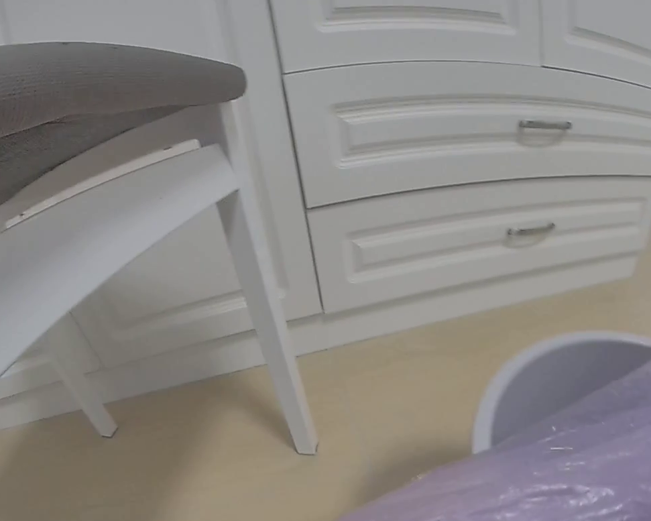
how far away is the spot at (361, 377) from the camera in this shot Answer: 0.548 m.
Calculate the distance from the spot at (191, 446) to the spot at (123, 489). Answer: Roughly 0.127 m.
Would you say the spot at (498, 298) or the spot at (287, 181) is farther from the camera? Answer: Looks like the spot at (498, 298).
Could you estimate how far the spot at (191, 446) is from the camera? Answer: The depth is 0.459 m.
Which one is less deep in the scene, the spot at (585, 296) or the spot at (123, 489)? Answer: The spot at (123, 489).
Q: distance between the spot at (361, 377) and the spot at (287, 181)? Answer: I'd say 0.327 m.
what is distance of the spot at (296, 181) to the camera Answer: I'd estimate 0.496 m.
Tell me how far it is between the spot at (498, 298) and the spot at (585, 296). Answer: About 0.233 m, straight-line.
